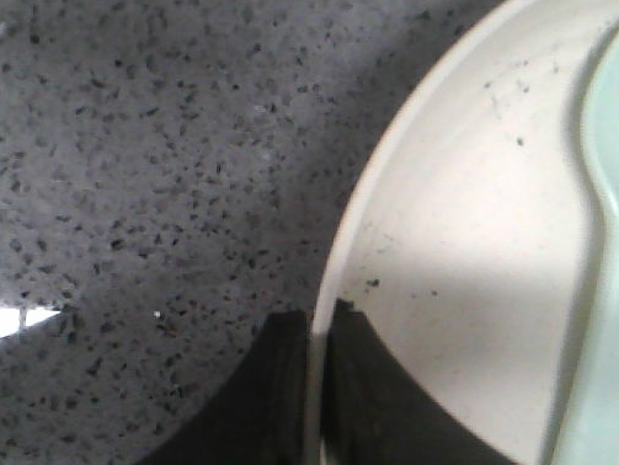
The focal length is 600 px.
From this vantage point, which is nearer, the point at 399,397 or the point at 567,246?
the point at 399,397

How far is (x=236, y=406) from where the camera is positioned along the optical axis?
0.274 feet

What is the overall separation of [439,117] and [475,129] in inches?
0.45

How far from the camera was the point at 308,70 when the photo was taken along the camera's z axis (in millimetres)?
139

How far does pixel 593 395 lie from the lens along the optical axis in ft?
0.535

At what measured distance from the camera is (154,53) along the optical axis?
13.1 centimetres

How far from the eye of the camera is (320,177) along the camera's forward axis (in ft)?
0.462

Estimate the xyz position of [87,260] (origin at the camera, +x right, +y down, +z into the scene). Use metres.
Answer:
(-0.048, 0.006, 0.131)

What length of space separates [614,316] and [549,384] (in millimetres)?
25

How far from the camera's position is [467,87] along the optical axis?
0.141 meters

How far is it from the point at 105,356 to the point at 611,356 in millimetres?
128

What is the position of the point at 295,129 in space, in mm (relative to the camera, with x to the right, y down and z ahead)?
(-3, -24, 139)

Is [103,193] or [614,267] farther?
[614,267]

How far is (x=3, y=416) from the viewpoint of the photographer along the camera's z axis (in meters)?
0.130

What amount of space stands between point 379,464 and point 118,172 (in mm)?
88

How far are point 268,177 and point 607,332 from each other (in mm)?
99

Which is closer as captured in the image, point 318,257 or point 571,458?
point 318,257

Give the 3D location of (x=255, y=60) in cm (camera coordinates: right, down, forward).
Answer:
(-1.2, -3.9, 13.6)

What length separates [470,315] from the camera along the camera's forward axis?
152 millimetres

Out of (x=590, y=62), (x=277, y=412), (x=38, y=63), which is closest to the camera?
(x=277, y=412)

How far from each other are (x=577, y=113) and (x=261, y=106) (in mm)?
81

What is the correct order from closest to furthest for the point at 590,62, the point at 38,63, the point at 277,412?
the point at 277,412 < the point at 38,63 < the point at 590,62

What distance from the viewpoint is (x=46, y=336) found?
130 mm
